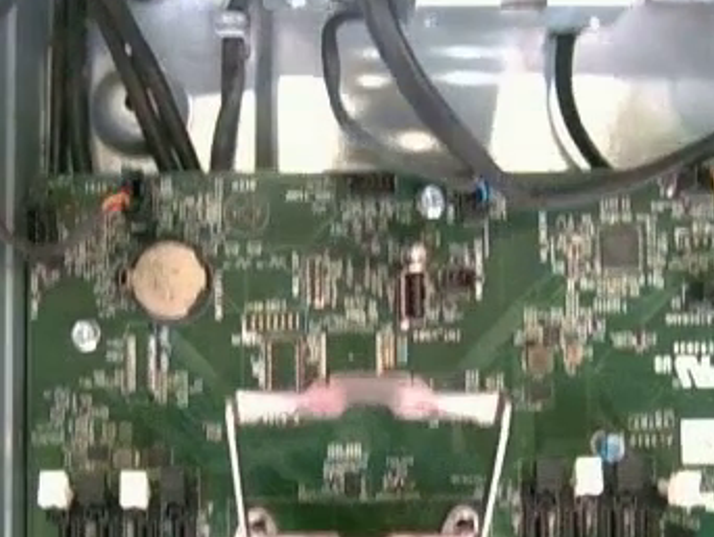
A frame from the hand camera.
1. Is point <57, 61> or is point <466, 3> the farther one from the camera? Reply in plain English.
Checking point <57, 61> against point <466, 3>, the farther from the camera turns out to be point <57, 61>.
2. What depth does the camera see the cpu cover located at <364, 391> at? Answer in metres. Round it. Reply in plain English.
The camera is separated from the cpu cover located at <364, 391> by 0.22 m.
3. Depth reading at point <1, 42>? Answer in metres. Round it. Reply in plain English.
The camera depth at point <1, 42> is 0.22 m.
4. Find the distance between point <199, 462> and the camera. Answer in metres. Round it. Reply in plain English.
Point <199, 462> sits 0.22 m from the camera.
5. What's the z-distance of point <545, 446> from the camera? Answer in metres. Round it. Reply in plain English.
Point <545, 446> lies at roughly 0.22 m from the camera.
6. Could you estimate how far point <289, 523> is from the camera? Answer in metres. Round it. Reply in plain English.
Point <289, 523> sits 0.22 m from the camera.
7. What's the depth to point <477, 331>? Answer in metres. Round it. Reply in plain English.
Along the camera's viewing axis, point <477, 331> is 0.23 m out.
